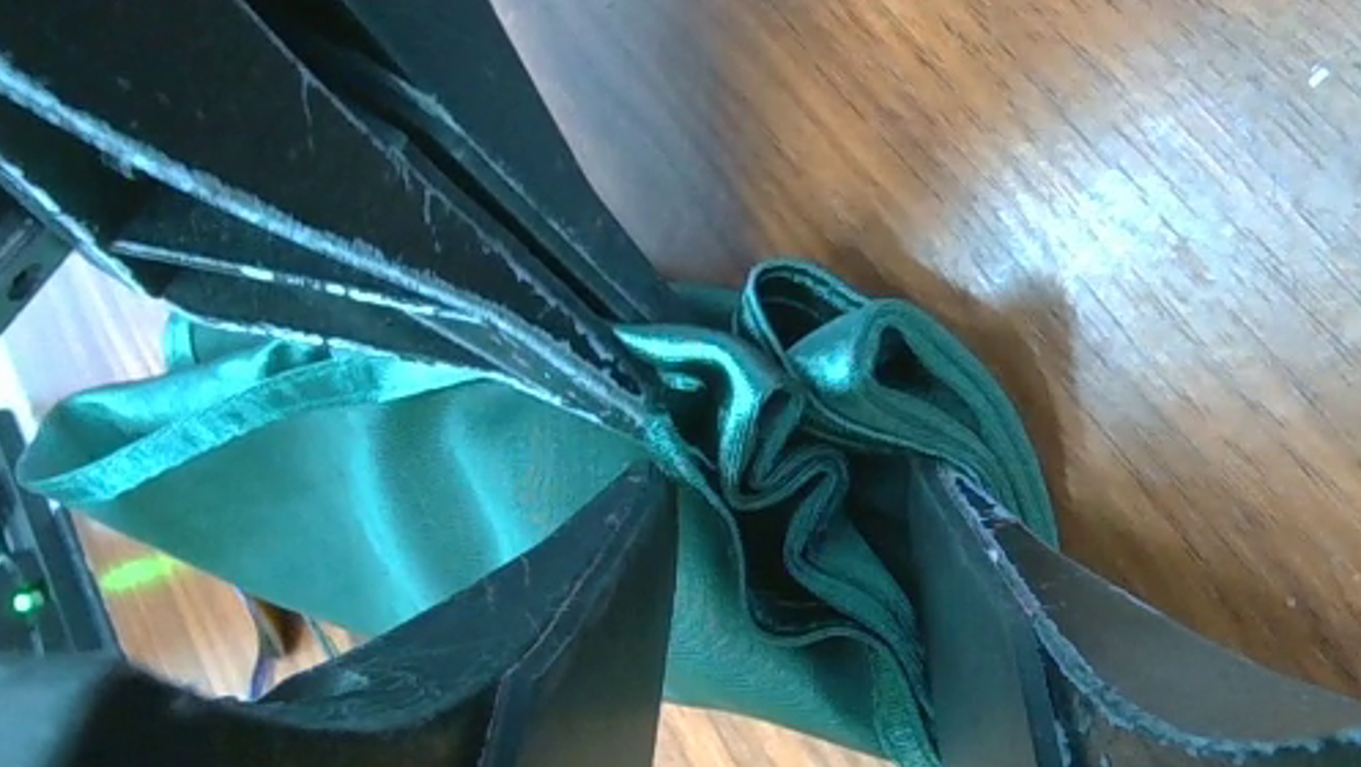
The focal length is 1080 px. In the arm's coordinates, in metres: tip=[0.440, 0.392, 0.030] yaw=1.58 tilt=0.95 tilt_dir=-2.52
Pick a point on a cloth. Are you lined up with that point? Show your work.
Cloth: pixel (349, 483)
Where the gripper would land, going straight down: (795, 480)
Offset right in the picture: about -0.107 m
Offset up in the picture: about -0.017 m
Picture right, in the arm's axes = (cos(yaw), sin(yaw)) = (cos(1.58), sin(1.58)) = (-0.009, 1.000)
Picture up, in the arm's axes = (-sin(yaw), cos(yaw)) = (-1.000, -0.009)
Move = offset right * picture right + offset up * picture up = -0.107 * (-0.009, 1.000) + (-0.017) * (-1.000, -0.009) = (0.018, -0.107) m
Target = tip + move = (0.440, 0.392) + (0.018, -0.107) = (0.458, 0.285) m
Length of the move = sqrt(0.018^2 + (-0.107)^2) = 0.109 m
Lined up (within 0.02 m)? 0.109 >= 0.02, so no
